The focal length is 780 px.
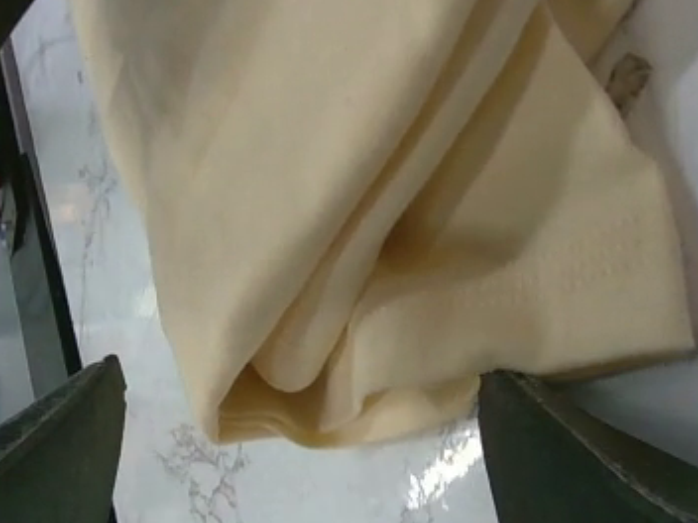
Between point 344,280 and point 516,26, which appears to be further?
point 344,280

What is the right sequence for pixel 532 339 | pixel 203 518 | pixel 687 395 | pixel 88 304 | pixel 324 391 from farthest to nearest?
pixel 88 304, pixel 203 518, pixel 324 391, pixel 532 339, pixel 687 395

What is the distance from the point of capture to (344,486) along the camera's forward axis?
210 mm

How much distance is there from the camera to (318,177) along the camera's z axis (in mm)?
138

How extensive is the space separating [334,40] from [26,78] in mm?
515

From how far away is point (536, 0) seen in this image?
0.118m

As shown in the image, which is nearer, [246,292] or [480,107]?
[480,107]

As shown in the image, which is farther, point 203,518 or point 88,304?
point 88,304

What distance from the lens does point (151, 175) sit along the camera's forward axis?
0.195m

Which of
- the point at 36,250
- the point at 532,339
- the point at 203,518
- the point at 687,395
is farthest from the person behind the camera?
the point at 36,250

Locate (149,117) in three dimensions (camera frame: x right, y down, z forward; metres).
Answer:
(-0.051, -0.037, 0.195)

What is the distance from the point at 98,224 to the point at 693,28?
0.356 meters

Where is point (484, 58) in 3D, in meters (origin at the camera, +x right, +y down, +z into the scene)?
(0.021, -0.032, 0.122)

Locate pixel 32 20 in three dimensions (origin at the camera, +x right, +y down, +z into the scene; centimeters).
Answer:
(-22.3, -17.0, 53.8)

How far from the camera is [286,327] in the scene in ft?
0.565

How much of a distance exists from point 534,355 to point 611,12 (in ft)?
0.196

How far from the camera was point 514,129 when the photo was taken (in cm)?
13.3

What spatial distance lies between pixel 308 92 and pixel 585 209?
5.3cm

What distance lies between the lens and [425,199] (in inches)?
5.86

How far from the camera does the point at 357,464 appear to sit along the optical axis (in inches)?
7.99

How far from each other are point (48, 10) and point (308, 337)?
41.4 cm

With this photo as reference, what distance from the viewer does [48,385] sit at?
0.561 meters

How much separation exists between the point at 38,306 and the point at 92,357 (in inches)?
5.85
